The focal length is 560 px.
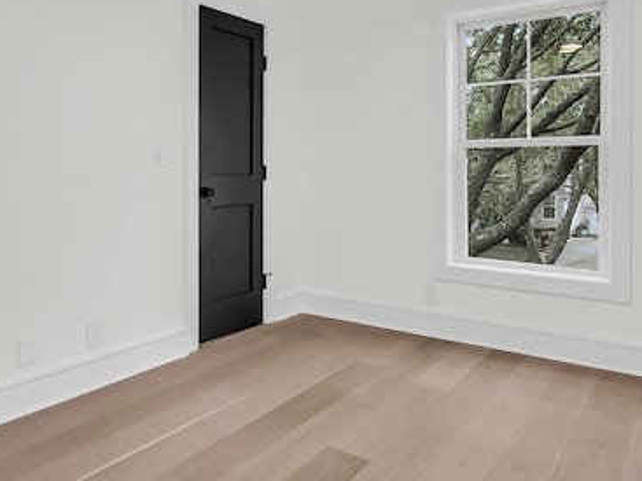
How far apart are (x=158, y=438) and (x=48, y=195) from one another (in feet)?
4.22

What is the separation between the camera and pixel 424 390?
295cm

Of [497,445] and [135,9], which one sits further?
[135,9]

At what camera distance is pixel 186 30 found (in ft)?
11.1

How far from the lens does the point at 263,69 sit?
13.1ft

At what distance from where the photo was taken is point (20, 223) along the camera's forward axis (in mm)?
2626

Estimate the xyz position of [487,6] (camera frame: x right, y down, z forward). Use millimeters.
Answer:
(1053, -1491, 3481)

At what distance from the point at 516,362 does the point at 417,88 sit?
1.91 metres

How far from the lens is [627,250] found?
315 centimetres

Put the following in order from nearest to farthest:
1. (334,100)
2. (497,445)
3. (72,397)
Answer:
1. (497,445)
2. (72,397)
3. (334,100)

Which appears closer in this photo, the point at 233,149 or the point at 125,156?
the point at 125,156

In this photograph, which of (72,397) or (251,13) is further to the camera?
(251,13)

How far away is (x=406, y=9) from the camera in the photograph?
3.84 metres

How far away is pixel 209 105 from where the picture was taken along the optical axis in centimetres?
360

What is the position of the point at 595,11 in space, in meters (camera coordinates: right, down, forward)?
(1.63, -1.37, 3.27)

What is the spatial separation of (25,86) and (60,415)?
1560 mm

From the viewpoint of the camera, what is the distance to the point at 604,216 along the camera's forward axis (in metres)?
3.32

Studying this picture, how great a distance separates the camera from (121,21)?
9.88ft

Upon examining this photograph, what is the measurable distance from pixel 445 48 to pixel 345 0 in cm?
95

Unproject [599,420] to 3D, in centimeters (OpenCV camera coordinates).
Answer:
(127, 82, 261)

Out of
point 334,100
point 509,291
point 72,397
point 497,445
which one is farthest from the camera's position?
point 334,100

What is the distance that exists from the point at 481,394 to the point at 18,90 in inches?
107

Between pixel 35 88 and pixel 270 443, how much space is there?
6.47 ft
